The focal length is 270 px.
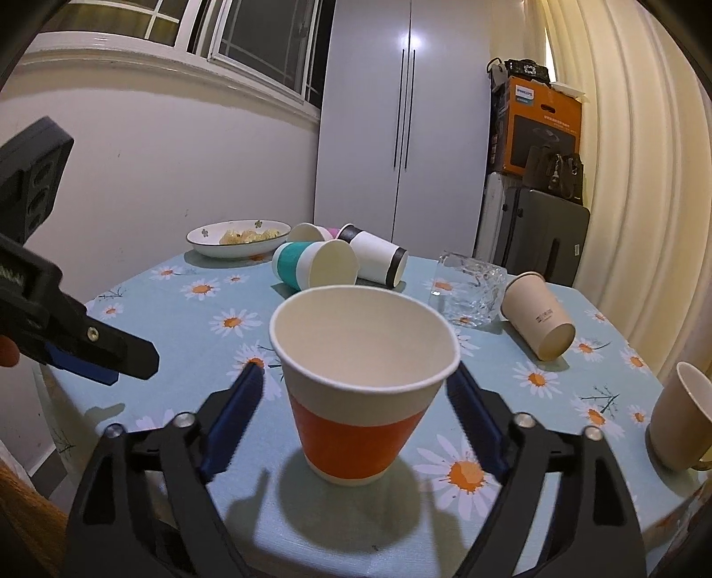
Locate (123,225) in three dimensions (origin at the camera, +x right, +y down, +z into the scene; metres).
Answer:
(-0.570, -0.175, 0.485)

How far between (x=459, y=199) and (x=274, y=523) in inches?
63.74

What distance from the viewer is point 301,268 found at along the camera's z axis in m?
0.284

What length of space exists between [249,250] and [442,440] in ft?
1.238

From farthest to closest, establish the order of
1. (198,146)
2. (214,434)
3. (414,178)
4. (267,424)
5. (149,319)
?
(414,178), (198,146), (149,319), (267,424), (214,434)

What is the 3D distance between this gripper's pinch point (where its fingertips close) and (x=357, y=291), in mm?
39

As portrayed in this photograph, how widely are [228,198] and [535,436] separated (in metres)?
1.055

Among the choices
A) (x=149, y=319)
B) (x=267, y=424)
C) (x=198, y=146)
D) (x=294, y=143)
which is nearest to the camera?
(x=267, y=424)

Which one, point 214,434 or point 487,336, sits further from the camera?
point 487,336

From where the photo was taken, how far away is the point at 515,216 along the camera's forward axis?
102.4 centimetres

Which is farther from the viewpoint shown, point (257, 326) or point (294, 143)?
point (294, 143)

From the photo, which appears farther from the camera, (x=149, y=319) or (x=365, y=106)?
(x=365, y=106)

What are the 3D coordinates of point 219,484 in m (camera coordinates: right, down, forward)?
(-0.073, 0.104, 0.110)

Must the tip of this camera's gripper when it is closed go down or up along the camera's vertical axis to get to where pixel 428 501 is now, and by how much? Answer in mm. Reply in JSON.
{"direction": "down", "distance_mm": 75}

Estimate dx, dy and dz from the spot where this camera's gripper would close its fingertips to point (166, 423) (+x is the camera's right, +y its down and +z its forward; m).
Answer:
(-0.126, 0.049, 0.008)

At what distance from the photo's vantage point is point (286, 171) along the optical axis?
1.261m

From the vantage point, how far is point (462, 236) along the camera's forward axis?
150.4 cm

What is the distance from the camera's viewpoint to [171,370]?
0.183m

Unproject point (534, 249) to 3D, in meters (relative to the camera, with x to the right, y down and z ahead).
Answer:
(0.770, -0.195, 0.960)

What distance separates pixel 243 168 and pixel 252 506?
1.089 m

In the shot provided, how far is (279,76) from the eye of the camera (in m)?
0.985

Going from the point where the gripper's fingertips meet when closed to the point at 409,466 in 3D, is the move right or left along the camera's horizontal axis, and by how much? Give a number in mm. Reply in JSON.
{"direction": "right", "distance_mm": 32}

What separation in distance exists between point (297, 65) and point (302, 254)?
4.862 feet

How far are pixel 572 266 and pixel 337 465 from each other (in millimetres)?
1299

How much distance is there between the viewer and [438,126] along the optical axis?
1.275 metres

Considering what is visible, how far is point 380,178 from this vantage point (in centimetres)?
147.9

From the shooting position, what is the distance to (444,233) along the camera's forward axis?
1.524 metres
